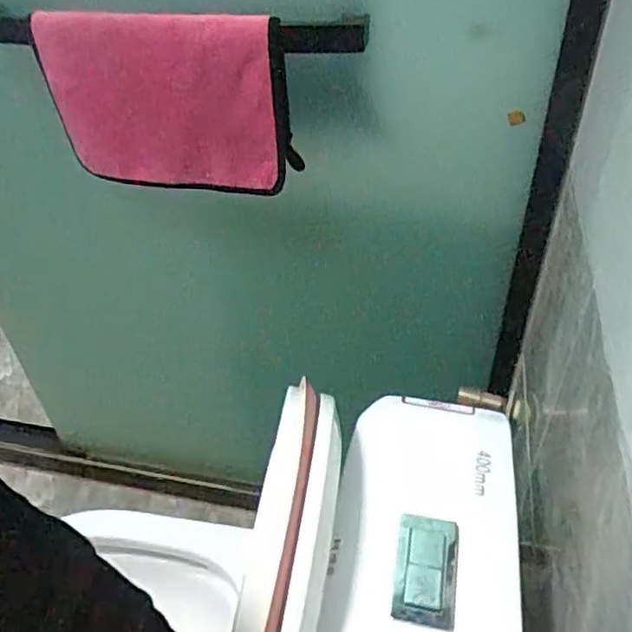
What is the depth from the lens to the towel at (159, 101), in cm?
71.2
